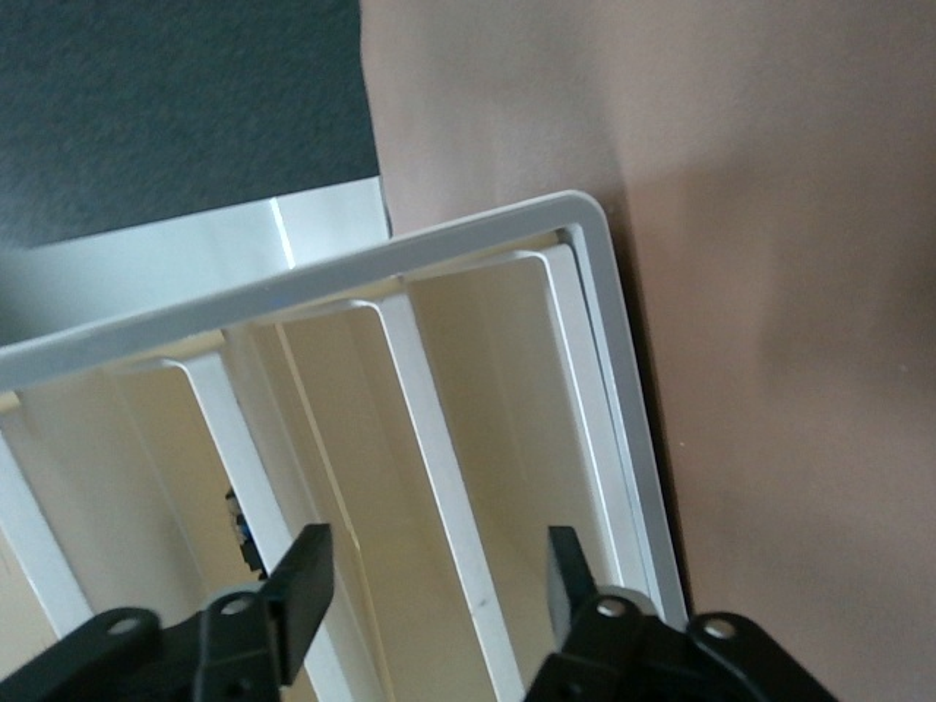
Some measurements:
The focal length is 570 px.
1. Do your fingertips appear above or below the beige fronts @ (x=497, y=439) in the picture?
below
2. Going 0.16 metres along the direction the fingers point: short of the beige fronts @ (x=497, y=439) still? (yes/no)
no
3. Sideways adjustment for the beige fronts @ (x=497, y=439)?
22 millimetres right
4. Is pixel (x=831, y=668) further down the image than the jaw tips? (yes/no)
yes
